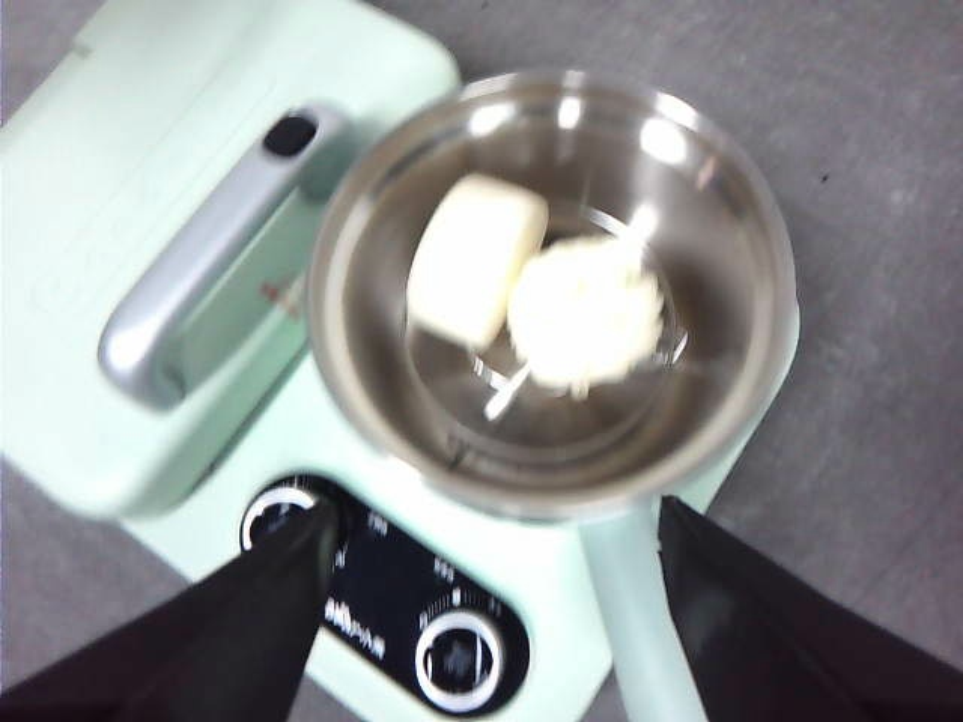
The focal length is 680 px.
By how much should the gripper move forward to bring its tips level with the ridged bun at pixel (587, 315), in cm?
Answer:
11.2 cm
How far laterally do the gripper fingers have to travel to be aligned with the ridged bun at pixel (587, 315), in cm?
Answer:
Right 3.1 cm
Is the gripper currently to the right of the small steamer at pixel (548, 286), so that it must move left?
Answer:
No
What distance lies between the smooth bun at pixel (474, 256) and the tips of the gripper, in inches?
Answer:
5.1 in
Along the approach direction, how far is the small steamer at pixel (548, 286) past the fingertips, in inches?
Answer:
4.7 in
